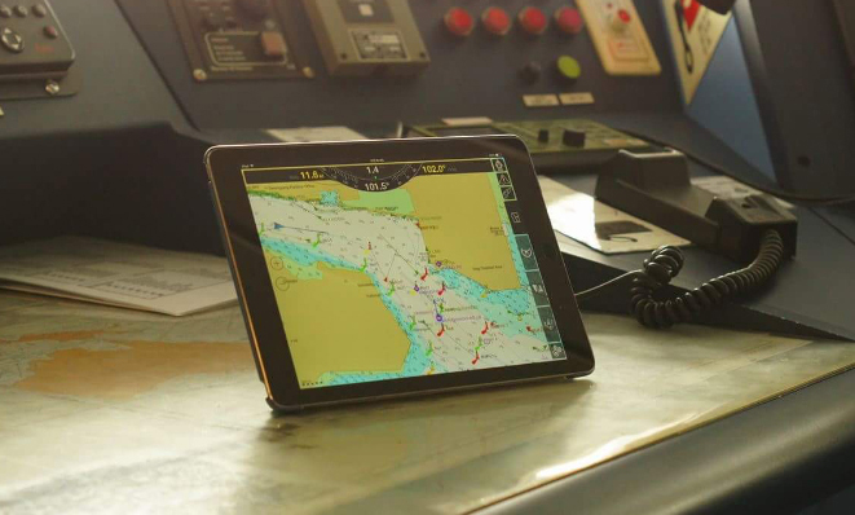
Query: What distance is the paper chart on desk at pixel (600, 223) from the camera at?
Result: about 1.52 meters
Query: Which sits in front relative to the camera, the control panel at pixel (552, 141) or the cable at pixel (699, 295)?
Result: the cable
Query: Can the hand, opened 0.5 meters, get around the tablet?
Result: yes
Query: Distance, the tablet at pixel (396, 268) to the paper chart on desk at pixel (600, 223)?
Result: about 0.37 meters
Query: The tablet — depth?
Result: about 1.19 meters
